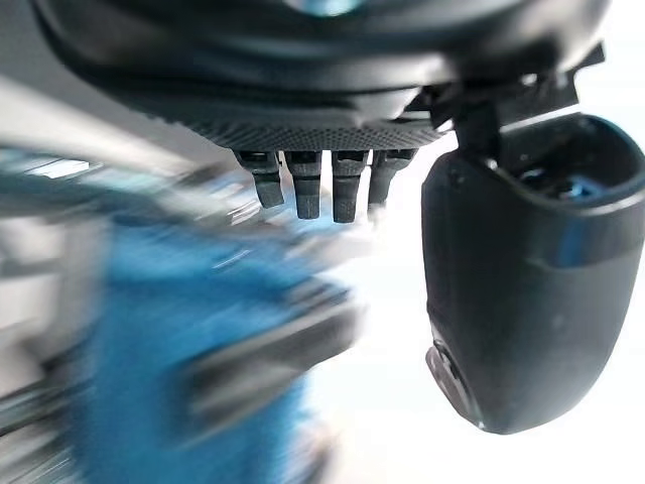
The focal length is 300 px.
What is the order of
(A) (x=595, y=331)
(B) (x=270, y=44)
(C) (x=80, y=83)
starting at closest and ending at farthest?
(B) (x=270, y=44), (A) (x=595, y=331), (C) (x=80, y=83)

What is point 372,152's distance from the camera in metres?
0.142

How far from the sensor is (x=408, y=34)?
0.049m

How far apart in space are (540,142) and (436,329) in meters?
0.059

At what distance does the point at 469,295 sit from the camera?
0.075 metres

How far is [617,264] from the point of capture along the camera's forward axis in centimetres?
6.0

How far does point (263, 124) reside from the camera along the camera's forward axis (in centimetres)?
6.8

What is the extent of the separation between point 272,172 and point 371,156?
50 millimetres

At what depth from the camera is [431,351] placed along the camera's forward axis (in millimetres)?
108

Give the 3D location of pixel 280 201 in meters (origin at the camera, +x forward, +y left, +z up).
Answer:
(0.186, 0.035, 0.032)

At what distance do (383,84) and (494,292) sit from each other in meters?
0.050

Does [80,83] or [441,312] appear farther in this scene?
[80,83]

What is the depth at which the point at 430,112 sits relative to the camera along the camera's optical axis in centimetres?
6.6

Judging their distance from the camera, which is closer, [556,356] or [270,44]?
[270,44]

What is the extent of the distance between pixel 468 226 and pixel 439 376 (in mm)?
60

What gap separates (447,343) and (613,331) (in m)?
0.039

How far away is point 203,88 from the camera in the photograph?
0.190 ft

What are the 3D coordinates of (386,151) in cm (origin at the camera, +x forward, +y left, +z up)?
(13.7, -2.2, 4.6)

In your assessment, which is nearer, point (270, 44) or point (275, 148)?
point (270, 44)

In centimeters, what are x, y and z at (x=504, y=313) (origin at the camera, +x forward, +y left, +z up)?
(6.9, -3.8, -1.3)

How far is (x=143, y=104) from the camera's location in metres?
0.061

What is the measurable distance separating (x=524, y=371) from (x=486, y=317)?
1.8 cm

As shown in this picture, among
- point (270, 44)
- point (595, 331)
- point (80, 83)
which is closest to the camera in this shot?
point (270, 44)
